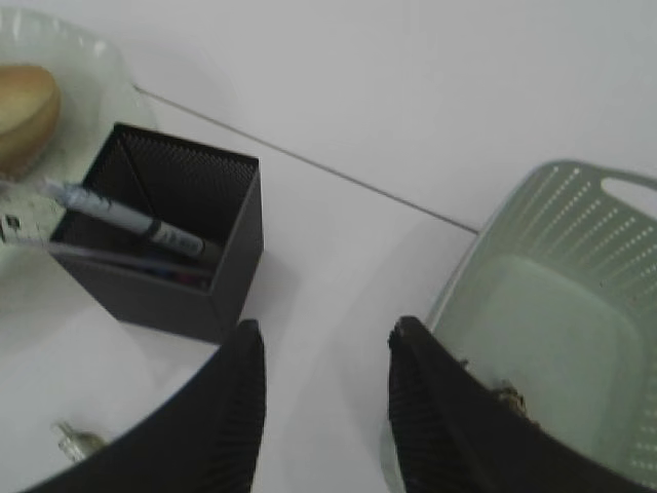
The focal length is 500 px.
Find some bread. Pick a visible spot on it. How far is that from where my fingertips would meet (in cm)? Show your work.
Where the fingertips would meet: at (325, 332), depth ≈ 12.1 cm
Bread: at (31, 98), depth ≈ 31.6 cm
Forward = object depth - fingertip depth = 31.6 - 12.1 = 19.5 cm
Right of the fingertips ≈ -18.5 cm
Down from the fingertips ≈ -10.6 cm
Total distance = √(forward² + right² + down²) = √(19.5² + (-18.5)² + (-10.6)²) = 28.9 cm
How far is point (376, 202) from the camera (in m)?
0.363
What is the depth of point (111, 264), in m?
0.240
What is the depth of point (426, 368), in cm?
9.1
